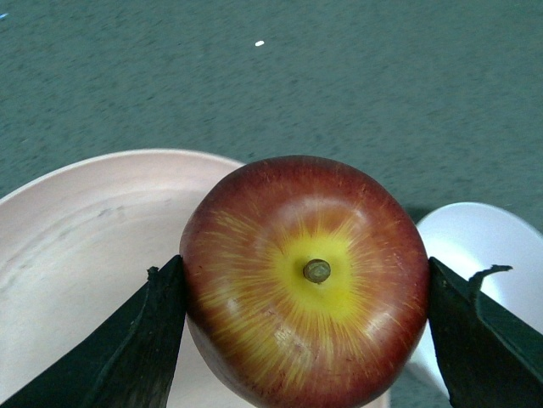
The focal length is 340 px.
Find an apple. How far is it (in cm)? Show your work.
Position in the image: (306, 259)
Edge pixels: (187, 281), (428, 281)
Apparent size = 428 - 187 = 241 px
True size ≈ 6.7 cm
Depth = focal length × true size / apparent size = 340 × 6.7 / 241 = 9.5 cm
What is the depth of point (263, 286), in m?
0.085
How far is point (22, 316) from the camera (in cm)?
16.5
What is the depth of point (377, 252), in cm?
8.9
